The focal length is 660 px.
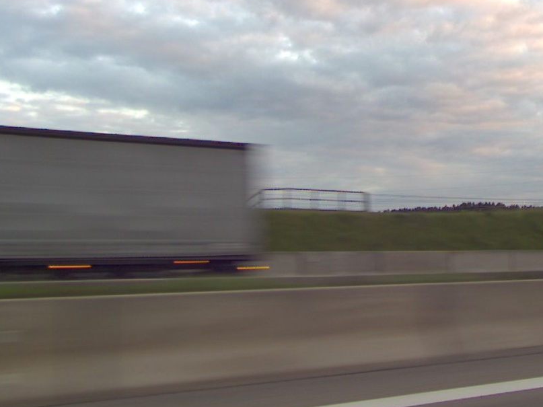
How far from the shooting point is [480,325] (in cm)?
715

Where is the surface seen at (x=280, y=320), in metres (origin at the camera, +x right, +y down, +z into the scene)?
(0.10, 1.09, 6.47)

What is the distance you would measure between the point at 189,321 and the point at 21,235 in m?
11.8

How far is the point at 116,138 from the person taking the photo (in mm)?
17695

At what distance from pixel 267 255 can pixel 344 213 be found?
14.5 metres

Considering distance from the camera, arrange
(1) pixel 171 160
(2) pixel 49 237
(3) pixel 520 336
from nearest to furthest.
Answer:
(3) pixel 520 336 → (2) pixel 49 237 → (1) pixel 171 160

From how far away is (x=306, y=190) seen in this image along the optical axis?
19.3 metres

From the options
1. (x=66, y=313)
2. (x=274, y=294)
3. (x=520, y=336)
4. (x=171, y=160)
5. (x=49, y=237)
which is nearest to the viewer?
(x=66, y=313)

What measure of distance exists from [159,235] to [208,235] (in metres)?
1.24

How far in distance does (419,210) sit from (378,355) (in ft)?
96.7

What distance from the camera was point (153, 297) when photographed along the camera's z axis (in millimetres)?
6120

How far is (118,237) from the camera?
17559 millimetres

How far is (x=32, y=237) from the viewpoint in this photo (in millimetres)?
16941

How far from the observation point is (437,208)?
3620cm

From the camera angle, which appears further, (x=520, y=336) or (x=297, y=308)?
(x=520, y=336)

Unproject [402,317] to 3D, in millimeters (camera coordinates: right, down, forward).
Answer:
(1387, 1166, 6915)

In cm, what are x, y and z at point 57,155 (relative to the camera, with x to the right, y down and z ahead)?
(-502, -109, 1730)

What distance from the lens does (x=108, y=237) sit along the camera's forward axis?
1748 centimetres

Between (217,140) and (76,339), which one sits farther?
(217,140)

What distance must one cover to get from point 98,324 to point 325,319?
2.07 m

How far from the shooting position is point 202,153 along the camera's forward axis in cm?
1840

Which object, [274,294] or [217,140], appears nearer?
[274,294]

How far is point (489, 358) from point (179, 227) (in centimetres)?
1226
